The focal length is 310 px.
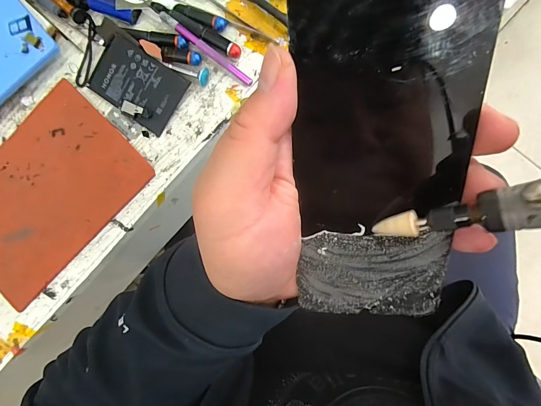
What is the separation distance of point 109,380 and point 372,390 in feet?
0.647

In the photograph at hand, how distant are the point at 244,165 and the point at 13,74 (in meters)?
0.364

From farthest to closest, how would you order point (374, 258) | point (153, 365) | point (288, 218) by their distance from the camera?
point (153, 365), point (374, 258), point (288, 218)

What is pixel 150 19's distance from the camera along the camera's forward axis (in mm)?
341

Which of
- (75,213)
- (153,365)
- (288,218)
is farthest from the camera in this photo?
(75,213)

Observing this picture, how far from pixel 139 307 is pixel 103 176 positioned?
18.4 centimetres

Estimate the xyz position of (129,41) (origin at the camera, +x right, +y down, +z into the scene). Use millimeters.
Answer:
(-144, -166, 320)

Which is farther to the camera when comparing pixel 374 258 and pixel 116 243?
pixel 116 243

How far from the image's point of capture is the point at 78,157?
0.325 metres

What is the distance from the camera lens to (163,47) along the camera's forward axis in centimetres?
32.0

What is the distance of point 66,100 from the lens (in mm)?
335

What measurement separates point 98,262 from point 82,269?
0.059ft

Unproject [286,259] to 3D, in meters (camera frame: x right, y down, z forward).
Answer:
(0.007, 0.024, 0.136)

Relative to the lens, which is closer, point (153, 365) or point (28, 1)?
point (153, 365)

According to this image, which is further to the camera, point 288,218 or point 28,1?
point 28,1

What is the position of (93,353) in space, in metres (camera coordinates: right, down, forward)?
(-0.119, 0.101, 0.211)

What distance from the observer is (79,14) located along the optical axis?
34.1cm

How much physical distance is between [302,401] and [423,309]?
0.495 ft

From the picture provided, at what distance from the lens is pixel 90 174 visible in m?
0.321

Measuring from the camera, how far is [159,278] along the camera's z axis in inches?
7.37

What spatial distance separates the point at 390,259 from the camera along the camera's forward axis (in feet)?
0.498

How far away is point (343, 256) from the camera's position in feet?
0.507

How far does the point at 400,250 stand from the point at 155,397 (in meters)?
0.178
